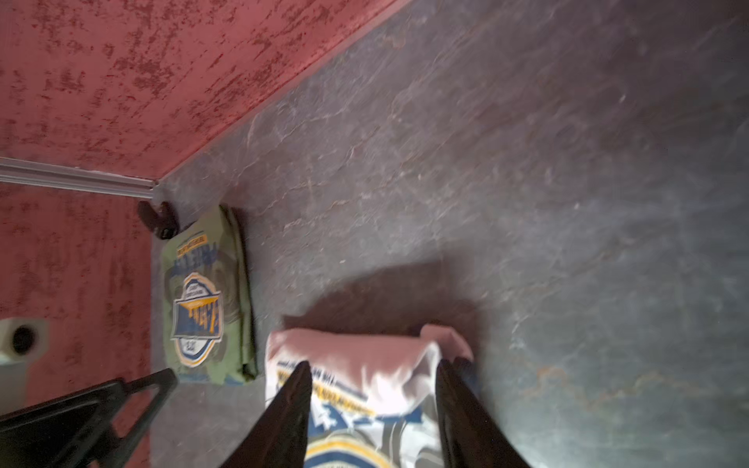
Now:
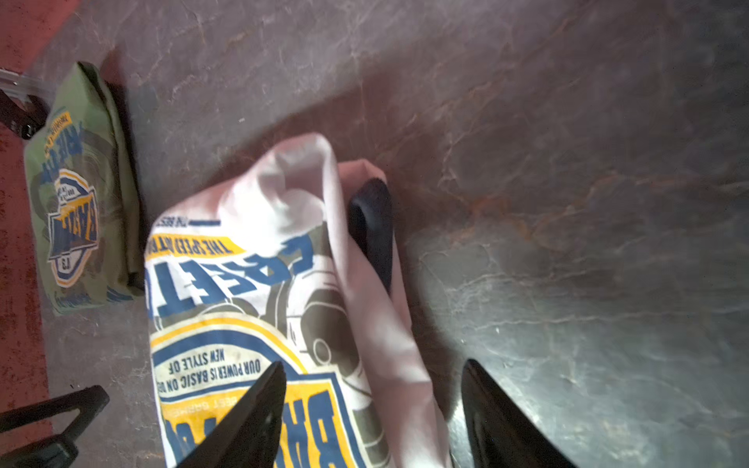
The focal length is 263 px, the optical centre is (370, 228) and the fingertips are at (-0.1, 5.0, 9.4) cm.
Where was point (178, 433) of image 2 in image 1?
out of view
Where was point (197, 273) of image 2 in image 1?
[333, 411]
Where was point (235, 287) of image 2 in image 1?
[357, 421]
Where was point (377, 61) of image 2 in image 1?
[454, 246]
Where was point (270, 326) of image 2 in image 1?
[386, 459]
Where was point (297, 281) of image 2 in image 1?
[408, 429]
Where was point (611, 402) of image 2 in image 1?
out of view
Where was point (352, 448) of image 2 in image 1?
out of view
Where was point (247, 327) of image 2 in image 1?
[366, 455]
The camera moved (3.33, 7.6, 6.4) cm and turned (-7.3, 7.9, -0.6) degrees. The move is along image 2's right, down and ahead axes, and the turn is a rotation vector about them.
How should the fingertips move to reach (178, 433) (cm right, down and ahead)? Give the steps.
Match in image 1: out of view, so can't triangulate
Estimated depth ≈ 14.4 cm
Right of the camera ≈ -10.5 cm
Down from the camera ≈ 10.5 cm
From the fingertips = (right, down, depth) - fingertips = (-10.5, 10.5, 14.4) - (-0.1, 5.0, 9.4) = (-10.4, 5.5, 5.0) cm
Is that point where the fingertips would close? no
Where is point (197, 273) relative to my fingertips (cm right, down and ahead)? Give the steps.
Match in image 1: (333, 411)
Lens distortion: small
Corrected for the turn = (333, 411) rotated by (7.3, -7.9, 0.6) degrees = (298, 369)
Shift in x = 298 - 197 = 101 px
Pixels from centre = 298 - 370 = -72 px
Depth = (focal length × move right - pixels from centre × move ahead) / shift = (263 × 3.33 - (-72) × 6.4) / 101 = (875.79 - (-460.8)) / 101 = 1336.59 / 101 = 13.2 cm
Right of the camera ≈ -8.6 cm
Down from the camera ≈ 2.1 cm
From the fingertips = (right, down, depth) - fingertips = (-8.6, 2.1, 13.2) - (-0.1, 5.0, 9.4) = (-8.5, -2.9, 3.8) cm
Is that point where the fingertips would close? no
